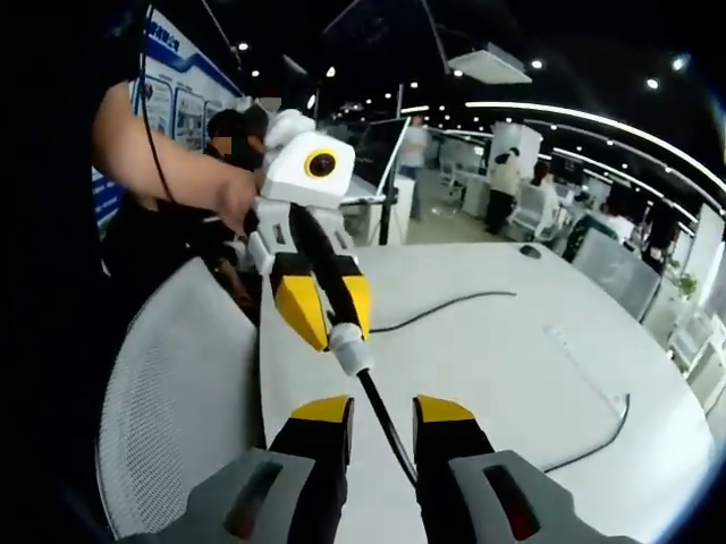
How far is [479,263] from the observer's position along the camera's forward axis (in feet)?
2.26

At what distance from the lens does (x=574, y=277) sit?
0.72 m

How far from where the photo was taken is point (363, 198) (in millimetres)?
605

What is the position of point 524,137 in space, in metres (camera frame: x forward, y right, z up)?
(3.331, 2.916, 2.783)

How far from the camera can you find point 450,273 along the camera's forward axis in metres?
0.61

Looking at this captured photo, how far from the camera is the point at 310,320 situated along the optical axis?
13.0 cm

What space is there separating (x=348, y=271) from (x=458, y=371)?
0.28m

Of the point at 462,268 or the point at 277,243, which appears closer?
the point at 277,243

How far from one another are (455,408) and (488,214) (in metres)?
3.70

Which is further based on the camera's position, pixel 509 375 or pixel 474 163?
pixel 474 163

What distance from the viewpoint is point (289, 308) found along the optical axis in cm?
13.5

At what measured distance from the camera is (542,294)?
1.898 feet

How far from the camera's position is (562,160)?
2.46 meters

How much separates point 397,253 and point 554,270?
63.7cm

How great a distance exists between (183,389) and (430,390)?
0.33 m

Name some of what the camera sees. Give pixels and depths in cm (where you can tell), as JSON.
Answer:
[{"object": "gland", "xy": [349, 346], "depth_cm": 12.5}, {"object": "cable", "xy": [386, 431]}]

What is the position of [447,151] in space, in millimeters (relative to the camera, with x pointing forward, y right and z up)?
(4654, 1661, 2935)
